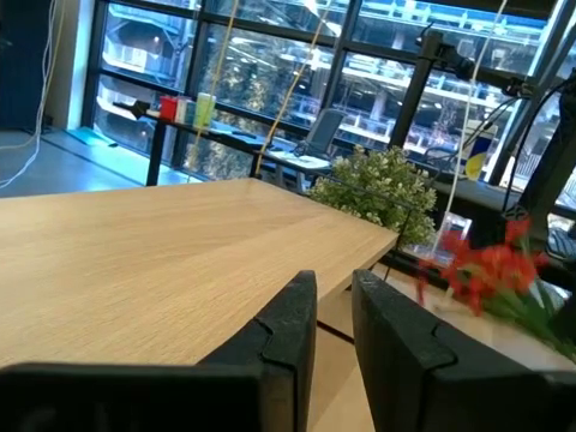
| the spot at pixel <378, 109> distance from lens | 2.9 m. |
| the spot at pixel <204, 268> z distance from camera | 0.2 m. |
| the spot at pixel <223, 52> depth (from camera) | 3.2 m. |
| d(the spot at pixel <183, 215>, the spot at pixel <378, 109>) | 2.9 m. |
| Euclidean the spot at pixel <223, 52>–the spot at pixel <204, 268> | 3.4 m. |
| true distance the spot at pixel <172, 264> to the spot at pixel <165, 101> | 2.6 m. |
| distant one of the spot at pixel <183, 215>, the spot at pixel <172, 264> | The spot at pixel <183, 215>. |
